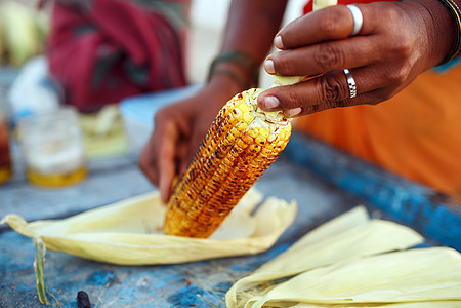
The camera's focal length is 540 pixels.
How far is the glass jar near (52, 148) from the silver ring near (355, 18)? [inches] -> From the glass jar near (52, 148) to the silver ring near (355, 18) it is 17.8 inches.
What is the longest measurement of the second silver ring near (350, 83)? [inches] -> From one end to the other, the second silver ring near (350, 83) is roughly 0.8 inches.
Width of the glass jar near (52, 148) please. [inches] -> The width across the glass jar near (52, 148) works out to 2.9 inches.
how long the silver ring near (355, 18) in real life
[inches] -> In the real world, the longest dimension of the silver ring near (355, 18) is about 0.7 inches.
